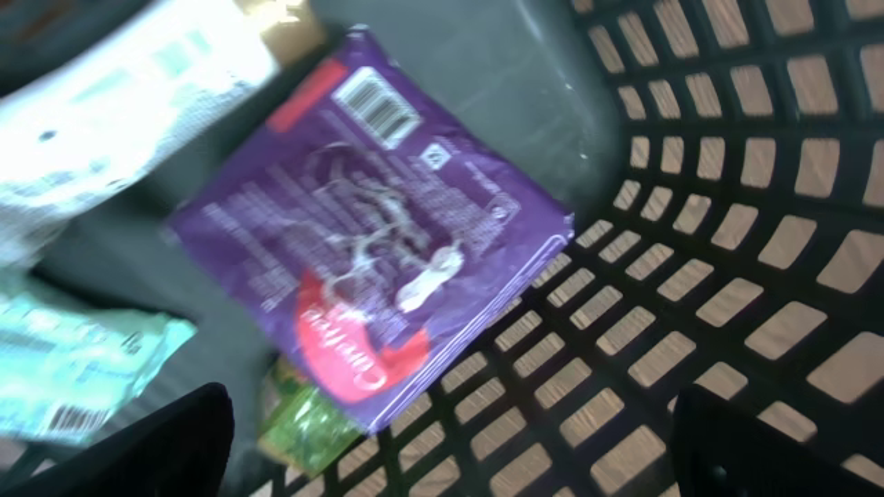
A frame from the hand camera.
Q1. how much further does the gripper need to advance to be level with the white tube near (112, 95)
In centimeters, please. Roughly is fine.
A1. 11

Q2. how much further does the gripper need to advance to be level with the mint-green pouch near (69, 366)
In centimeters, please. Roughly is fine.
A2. 9

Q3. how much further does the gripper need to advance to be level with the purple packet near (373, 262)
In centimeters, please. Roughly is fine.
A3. 8

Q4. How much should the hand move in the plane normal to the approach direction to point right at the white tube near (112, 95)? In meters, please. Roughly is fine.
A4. 0.13 to the left and 0.05 up

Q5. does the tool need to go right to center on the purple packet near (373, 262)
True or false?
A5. false

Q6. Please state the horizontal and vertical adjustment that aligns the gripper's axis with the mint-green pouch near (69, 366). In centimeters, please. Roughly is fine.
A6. 17 to the left and 7 down

